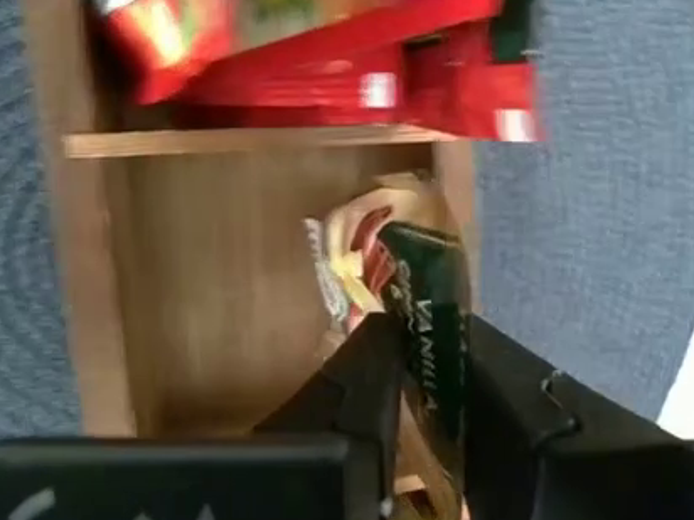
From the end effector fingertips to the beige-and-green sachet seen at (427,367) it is 0.03 m.
